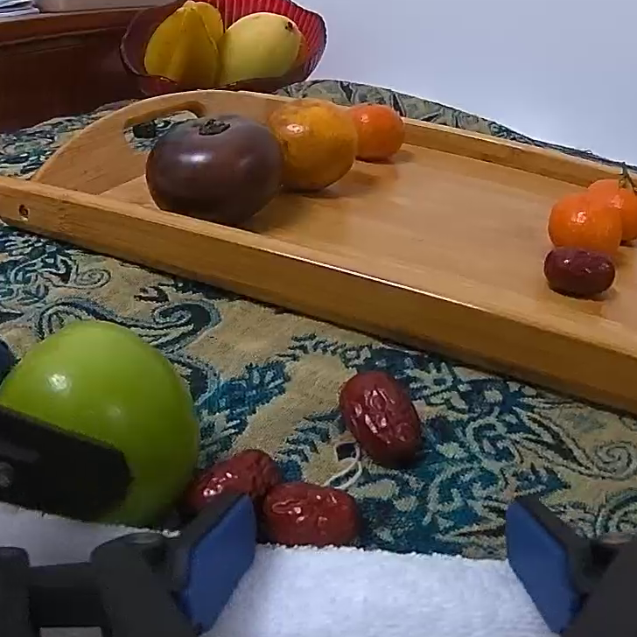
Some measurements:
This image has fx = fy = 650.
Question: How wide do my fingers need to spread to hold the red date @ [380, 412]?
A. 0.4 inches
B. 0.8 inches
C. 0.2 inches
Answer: B. 0.8 inches

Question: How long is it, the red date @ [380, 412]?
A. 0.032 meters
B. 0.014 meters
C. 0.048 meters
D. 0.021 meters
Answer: A. 0.032 meters

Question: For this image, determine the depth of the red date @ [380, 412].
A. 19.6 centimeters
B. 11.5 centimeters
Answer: A. 19.6 centimeters

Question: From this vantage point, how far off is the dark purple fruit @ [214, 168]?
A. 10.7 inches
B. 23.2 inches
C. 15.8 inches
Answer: A. 10.7 inches

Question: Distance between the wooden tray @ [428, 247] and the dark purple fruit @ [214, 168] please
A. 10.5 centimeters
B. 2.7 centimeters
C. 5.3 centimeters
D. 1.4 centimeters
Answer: A. 10.5 centimeters

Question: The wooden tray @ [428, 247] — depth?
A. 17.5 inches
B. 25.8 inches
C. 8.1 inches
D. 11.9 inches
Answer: D. 11.9 inches

